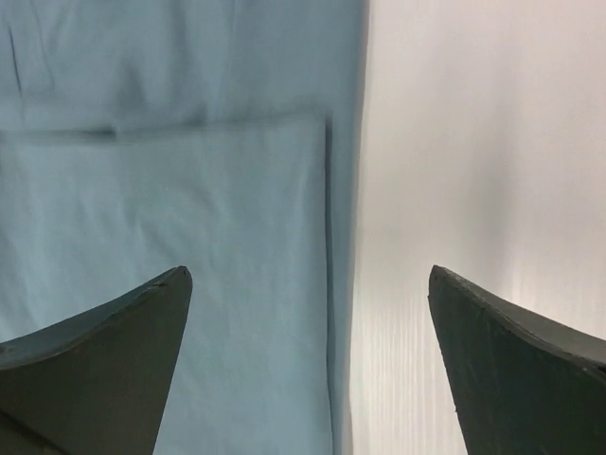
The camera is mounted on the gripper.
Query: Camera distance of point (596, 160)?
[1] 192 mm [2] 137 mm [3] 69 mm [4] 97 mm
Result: [1]
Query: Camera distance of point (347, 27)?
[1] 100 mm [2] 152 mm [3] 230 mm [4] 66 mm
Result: [3]
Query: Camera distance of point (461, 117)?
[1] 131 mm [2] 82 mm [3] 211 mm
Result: [3]
